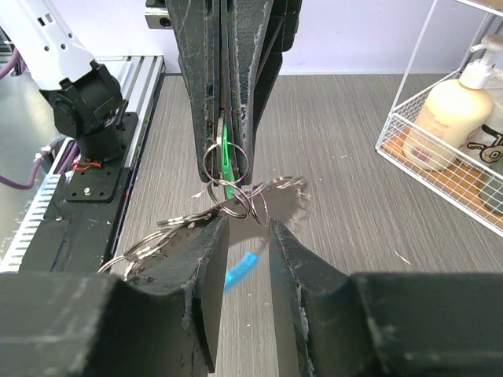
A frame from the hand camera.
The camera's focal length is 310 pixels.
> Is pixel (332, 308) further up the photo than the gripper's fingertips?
no
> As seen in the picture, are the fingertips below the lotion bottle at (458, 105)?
yes
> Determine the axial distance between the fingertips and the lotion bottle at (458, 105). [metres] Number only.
0.249
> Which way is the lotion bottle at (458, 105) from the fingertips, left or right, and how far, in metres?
right: 0.264
